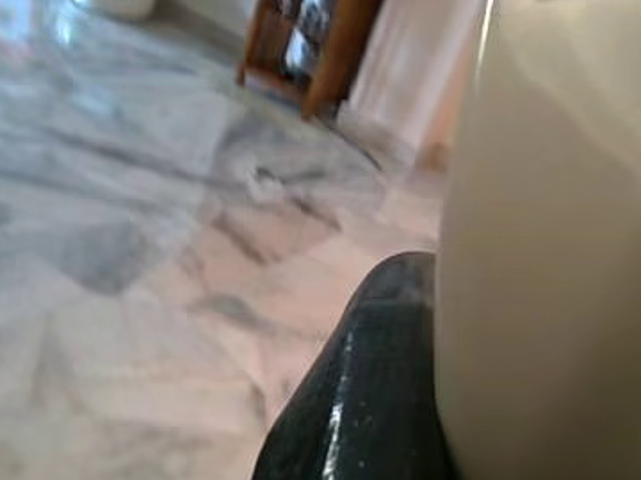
Input: I'd like to know which is nearer the camera: the surface at x=77, y=479 or the surface at x=48, y=377. Tell me briefly.
Output: The surface at x=77, y=479, it seems.
Input: Could you work out the distance between the surface at x=84, y=392 and the surface at x=449, y=411? Tell me briefly.
Output: approx 119.1 centimetres
Input: Can you measure the surface at x=446, y=441 to the surface at x=48, y=377? Tell me briefly.
Output: Looks like 120.9 centimetres.
Input: Can you tell if the surface at x=449, y=411 is closer to the camera than the surface at x=84, y=392?
Output: Yes
Input: What's the z-distance of the surface at x=446, y=441 from the camera? Tell me briefly.
Output: It's about 6.0 centimetres away.
Input: Compute the norm of the vector from the surface at x=77, y=479 to the surface at x=444, y=392. Tell me briefly.
Output: The distance is about 106.6 centimetres.
